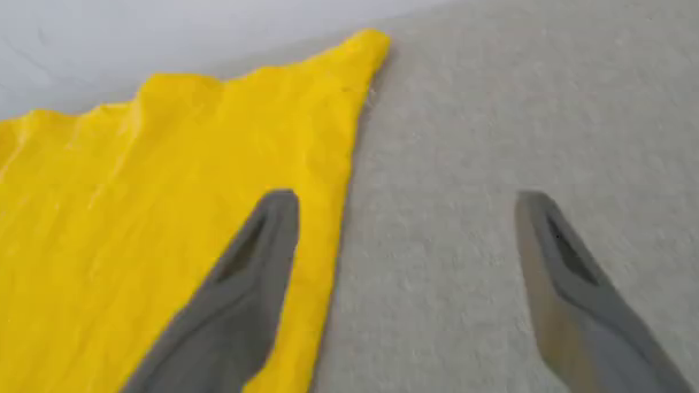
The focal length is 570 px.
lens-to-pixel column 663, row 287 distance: 19cm
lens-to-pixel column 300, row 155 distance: 28cm
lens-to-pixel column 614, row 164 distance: 23cm
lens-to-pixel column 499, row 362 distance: 20cm
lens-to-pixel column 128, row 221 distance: 30cm
